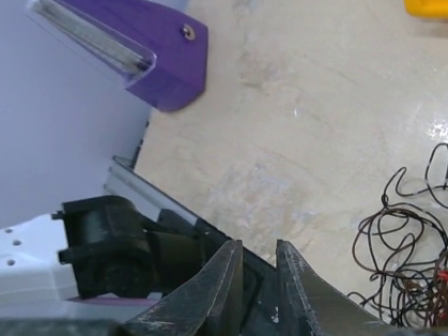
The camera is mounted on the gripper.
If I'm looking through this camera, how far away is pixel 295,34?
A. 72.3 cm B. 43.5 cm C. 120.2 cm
B
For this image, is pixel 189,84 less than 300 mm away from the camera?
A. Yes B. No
B
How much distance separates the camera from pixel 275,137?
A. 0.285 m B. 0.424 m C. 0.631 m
B
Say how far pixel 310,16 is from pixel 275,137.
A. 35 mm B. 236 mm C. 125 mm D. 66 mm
C
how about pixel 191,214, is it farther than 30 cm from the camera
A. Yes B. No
A
